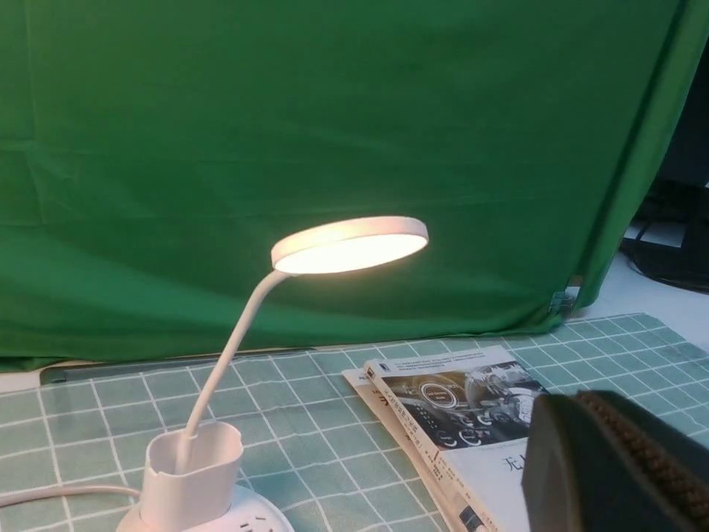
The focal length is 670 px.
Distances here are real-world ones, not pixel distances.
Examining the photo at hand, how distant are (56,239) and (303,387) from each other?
27.2cm

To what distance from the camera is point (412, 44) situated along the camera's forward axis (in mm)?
625

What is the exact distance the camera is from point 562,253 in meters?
0.839

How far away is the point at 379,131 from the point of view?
658mm

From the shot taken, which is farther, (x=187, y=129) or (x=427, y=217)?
(x=427, y=217)

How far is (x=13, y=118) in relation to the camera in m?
0.526

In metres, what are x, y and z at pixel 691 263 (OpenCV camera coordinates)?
(0.588, -0.004, 1.200)

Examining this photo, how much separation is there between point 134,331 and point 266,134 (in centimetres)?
23.6

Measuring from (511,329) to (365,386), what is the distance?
0.287m

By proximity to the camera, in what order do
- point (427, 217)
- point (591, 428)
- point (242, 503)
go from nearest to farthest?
point (591, 428)
point (242, 503)
point (427, 217)

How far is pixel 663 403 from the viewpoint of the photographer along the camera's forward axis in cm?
81.0

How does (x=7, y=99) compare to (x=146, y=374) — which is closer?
(x=7, y=99)

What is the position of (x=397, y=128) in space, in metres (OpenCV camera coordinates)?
(0.042, -0.136, 0.663)

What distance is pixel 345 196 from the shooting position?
2.230 ft

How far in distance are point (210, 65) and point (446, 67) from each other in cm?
22.9

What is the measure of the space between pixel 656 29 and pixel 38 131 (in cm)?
62.0

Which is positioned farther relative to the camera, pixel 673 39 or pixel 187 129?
pixel 673 39

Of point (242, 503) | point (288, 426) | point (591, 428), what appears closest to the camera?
point (591, 428)

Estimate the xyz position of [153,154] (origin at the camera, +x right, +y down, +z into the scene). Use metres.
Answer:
(-0.177, -0.099, 0.583)

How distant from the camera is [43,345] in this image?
62.7 centimetres

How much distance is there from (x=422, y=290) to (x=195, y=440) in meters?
0.372

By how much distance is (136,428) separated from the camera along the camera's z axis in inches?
23.44

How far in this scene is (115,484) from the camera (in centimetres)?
53.6
